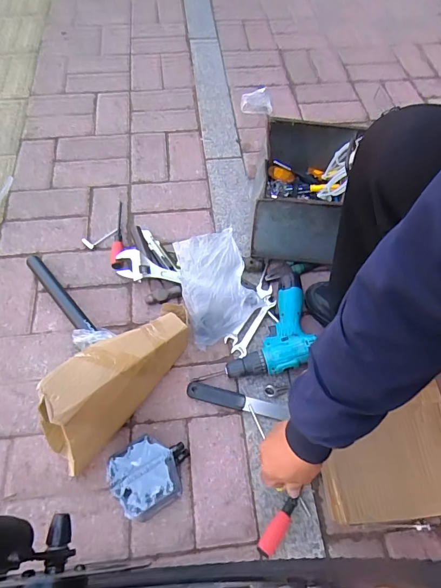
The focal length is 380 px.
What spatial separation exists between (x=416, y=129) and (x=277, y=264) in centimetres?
46.8

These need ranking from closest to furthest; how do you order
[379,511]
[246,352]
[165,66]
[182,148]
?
[379,511], [246,352], [182,148], [165,66]

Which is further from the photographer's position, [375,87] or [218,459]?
[375,87]

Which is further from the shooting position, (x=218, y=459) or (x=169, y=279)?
(x=169, y=279)

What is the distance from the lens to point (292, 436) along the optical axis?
541 millimetres

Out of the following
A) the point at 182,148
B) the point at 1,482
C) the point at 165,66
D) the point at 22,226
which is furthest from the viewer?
the point at 165,66

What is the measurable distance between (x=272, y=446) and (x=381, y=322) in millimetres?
280

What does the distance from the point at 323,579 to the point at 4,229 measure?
34.87 inches

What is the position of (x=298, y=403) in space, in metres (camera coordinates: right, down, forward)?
(0.100, 0.140, 0.493)

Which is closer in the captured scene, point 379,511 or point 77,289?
point 379,511

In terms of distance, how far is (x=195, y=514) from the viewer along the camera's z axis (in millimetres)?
617

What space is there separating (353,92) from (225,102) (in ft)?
1.24

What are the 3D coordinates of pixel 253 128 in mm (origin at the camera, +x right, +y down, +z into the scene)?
(94, -466, 1086)

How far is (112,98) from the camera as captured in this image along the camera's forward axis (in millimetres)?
1129

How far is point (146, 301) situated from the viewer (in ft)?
2.64

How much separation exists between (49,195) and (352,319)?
2.717 ft

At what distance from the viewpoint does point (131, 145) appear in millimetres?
1028

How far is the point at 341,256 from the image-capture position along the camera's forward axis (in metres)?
0.61

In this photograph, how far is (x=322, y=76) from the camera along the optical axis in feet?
3.91

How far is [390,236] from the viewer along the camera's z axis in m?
0.35

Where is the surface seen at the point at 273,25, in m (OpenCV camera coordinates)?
(0.168, -0.856, 1.226)

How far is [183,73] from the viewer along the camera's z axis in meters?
1.18

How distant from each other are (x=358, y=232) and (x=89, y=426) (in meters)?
0.47
